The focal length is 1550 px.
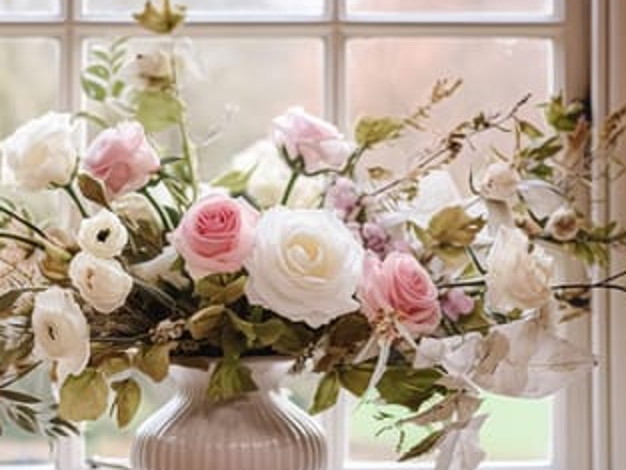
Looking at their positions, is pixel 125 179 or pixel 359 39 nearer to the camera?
pixel 125 179

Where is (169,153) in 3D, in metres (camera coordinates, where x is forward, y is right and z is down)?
(1.87, -0.17, -0.10)

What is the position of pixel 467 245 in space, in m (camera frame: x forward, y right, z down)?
(1.58, 0.16, 0.01)

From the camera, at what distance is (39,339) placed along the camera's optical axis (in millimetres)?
1482

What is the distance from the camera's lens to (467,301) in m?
1.61

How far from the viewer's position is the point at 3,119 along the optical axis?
1.89 metres

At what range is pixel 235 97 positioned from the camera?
1937 mm

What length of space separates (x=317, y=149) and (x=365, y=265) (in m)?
0.15

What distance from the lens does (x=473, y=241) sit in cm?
159

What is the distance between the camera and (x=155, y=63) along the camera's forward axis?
1.66 meters

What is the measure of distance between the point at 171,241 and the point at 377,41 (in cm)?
51

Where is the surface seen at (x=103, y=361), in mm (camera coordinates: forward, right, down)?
(1564, -213, 128)

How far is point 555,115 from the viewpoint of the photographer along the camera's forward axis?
5.44ft

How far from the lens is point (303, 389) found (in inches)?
71.0

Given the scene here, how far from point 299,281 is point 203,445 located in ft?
0.75

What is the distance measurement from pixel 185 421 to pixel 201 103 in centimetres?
50

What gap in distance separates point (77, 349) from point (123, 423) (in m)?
0.12

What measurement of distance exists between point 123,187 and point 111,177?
16 mm

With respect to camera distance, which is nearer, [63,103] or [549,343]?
[549,343]

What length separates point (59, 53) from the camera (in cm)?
188

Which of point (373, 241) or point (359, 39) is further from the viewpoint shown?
point (359, 39)
